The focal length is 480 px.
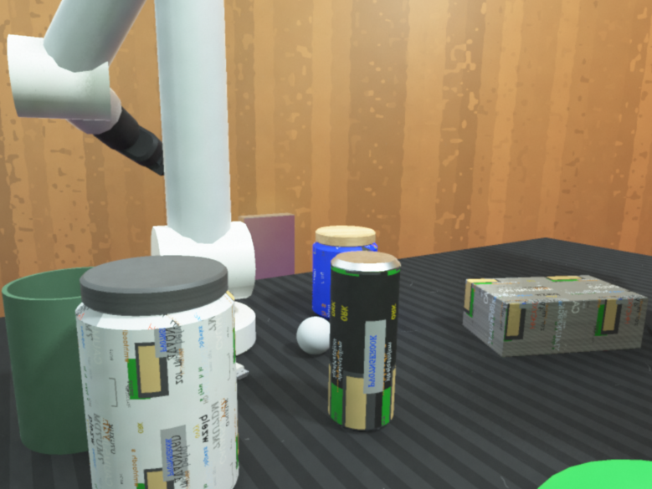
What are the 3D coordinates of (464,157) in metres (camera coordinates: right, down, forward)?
(0.744, -0.469, 2.558)

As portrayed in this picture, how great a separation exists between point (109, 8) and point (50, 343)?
342mm

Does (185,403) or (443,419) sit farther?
(443,419)

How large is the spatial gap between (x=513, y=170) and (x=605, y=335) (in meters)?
2.24

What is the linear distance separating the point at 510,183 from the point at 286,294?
7.254 feet

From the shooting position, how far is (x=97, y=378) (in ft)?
0.82

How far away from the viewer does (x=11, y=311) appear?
0.32m

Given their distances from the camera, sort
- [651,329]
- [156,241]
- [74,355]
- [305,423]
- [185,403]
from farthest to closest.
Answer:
[651,329]
[156,241]
[305,423]
[74,355]
[185,403]

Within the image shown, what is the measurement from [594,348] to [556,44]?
7.983 feet

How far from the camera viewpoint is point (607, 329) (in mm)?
518

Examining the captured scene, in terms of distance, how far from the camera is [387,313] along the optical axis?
1.145 feet

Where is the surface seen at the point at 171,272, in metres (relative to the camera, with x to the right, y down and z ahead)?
(-0.089, 0.016, 0.273)

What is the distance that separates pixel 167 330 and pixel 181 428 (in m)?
0.06

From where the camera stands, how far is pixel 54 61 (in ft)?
1.63

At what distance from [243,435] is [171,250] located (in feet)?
0.63

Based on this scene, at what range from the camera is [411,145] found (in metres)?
2.53

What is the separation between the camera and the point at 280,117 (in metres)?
2.47

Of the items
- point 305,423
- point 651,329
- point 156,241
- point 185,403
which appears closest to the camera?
point 185,403

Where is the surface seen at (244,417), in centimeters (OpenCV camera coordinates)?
(-6.6, 14.0, 38.5)

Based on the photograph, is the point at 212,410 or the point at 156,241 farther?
the point at 156,241

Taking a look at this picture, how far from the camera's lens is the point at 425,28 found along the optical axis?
7.932 feet

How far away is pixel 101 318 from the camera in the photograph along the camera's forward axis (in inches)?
9.66

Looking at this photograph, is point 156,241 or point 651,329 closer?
point 156,241
